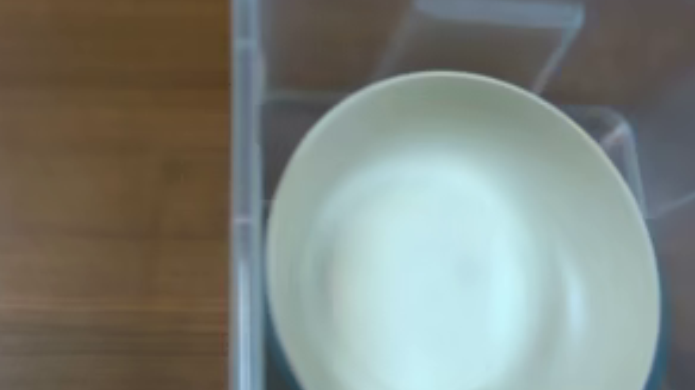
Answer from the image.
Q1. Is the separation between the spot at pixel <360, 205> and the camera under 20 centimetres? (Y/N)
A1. N

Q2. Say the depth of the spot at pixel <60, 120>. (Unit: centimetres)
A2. About 44.9 centimetres

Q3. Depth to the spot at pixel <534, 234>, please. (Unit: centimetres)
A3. About 43.2 centimetres

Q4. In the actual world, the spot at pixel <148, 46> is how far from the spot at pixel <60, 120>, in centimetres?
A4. About 7.4 centimetres

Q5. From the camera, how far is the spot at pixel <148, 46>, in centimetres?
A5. About 48.1 centimetres

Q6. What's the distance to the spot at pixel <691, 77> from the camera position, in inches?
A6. About 17.7 inches

